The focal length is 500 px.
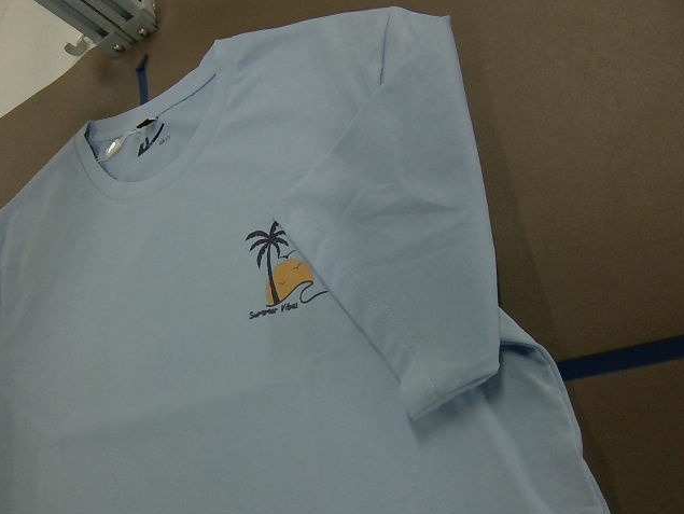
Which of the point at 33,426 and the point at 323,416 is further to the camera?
the point at 33,426

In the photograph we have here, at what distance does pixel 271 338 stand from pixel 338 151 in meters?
0.135

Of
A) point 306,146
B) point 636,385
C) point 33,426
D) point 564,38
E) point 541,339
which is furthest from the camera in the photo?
point 33,426

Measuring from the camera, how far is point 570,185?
0.883ft

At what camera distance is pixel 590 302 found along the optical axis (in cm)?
25.1

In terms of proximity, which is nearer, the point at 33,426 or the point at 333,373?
the point at 333,373

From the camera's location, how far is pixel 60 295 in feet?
1.466

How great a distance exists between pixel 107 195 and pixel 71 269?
7.4cm

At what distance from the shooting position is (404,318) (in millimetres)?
287

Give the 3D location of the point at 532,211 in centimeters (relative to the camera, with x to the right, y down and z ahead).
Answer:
(10.5, -2.5, 27.5)

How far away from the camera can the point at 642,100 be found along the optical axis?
26.3 cm

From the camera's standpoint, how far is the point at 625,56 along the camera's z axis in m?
0.272

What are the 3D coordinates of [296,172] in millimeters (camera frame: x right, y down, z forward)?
(-32, -60, 357)

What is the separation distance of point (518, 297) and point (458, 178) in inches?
3.00

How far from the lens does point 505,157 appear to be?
0.290 metres

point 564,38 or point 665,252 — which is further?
point 564,38

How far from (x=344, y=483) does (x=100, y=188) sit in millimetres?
341

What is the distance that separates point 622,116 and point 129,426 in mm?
383

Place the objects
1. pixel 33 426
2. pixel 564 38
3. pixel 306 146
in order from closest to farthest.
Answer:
pixel 564 38
pixel 306 146
pixel 33 426

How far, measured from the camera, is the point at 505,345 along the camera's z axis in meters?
0.262

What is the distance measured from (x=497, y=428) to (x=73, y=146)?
0.462 meters

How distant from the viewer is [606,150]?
0.869 feet

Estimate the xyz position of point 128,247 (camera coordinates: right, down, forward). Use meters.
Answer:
(-0.180, -0.008, 0.420)
